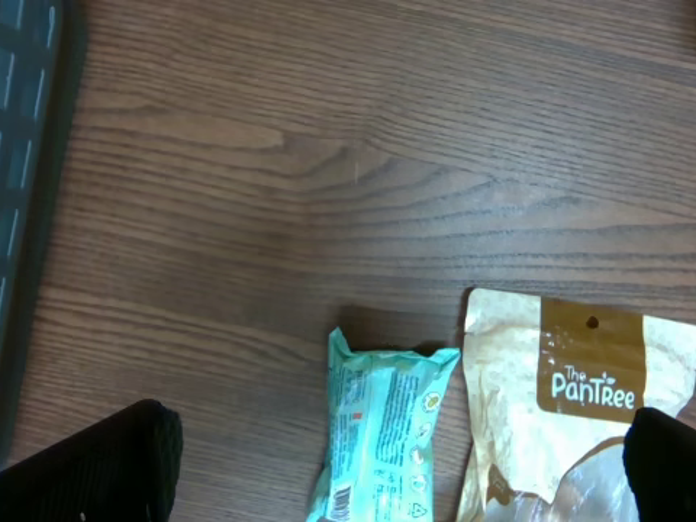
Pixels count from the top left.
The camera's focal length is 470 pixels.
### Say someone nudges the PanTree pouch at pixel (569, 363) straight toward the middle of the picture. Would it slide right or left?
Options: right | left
left

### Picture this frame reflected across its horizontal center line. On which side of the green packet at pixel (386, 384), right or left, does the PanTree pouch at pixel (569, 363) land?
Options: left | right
right

